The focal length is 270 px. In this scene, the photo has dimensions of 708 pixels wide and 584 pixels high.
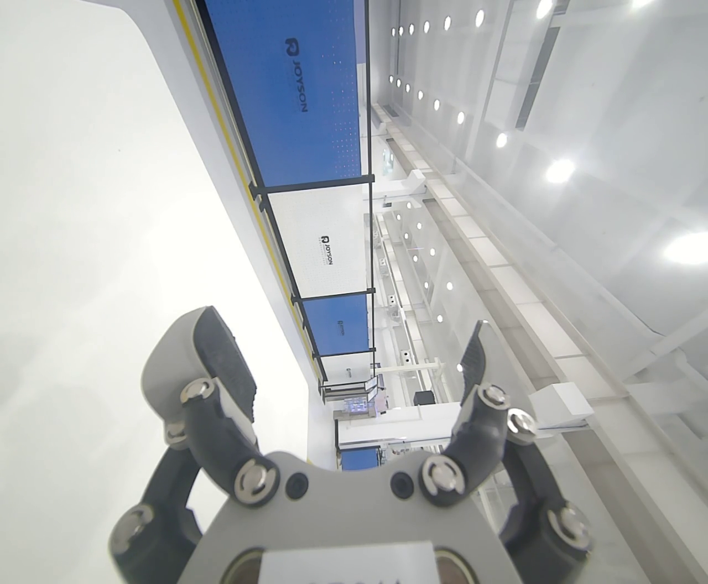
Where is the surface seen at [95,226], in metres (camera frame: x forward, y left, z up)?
(0.204, 0.210, 0.067)

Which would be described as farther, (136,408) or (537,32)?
(537,32)

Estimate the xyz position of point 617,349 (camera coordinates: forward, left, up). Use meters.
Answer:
(2.671, -2.930, -0.448)

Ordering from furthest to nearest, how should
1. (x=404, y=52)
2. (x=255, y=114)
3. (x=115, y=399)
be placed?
(x=404, y=52) > (x=255, y=114) > (x=115, y=399)

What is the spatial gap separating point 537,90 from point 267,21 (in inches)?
150.37

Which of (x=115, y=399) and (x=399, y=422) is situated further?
(x=399, y=422)

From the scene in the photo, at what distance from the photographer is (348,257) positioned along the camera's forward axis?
100.40 inches

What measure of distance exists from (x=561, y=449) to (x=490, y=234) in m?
3.300

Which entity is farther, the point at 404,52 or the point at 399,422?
the point at 404,52

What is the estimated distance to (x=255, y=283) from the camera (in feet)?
1.740

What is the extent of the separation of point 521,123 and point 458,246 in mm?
2081

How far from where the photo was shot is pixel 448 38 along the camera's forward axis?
5149mm

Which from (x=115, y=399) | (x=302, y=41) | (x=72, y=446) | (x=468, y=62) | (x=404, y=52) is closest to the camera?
(x=72, y=446)

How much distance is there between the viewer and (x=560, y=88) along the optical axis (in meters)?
3.005

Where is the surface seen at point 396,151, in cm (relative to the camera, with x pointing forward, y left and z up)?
(694.9, -132.6, 430.2)

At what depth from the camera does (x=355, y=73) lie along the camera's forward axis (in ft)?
5.608

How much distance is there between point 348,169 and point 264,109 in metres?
0.754

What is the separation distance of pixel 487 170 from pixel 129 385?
563.7cm

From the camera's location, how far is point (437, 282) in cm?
570.5

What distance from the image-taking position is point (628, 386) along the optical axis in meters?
2.570

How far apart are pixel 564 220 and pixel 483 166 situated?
80.70 inches

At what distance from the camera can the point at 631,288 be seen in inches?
98.90

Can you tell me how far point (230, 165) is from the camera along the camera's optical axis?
180.0cm
